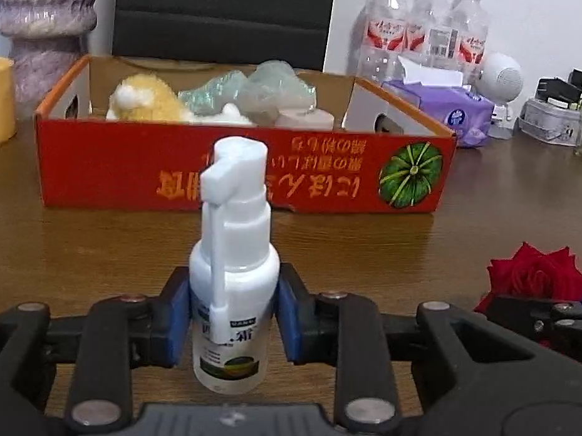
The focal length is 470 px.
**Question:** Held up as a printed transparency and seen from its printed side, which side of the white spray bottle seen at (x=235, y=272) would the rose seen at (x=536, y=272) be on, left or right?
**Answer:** right

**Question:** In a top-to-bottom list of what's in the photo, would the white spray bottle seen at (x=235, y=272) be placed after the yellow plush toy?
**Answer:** yes

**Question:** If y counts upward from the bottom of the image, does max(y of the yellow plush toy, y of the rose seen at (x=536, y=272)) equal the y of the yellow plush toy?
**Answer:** yes

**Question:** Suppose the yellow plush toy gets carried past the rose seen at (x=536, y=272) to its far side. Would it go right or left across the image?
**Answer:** right

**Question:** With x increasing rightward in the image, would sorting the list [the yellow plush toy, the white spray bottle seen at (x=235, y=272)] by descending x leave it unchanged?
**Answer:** no

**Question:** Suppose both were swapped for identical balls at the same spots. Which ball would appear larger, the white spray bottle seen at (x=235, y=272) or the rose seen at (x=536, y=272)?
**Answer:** the white spray bottle

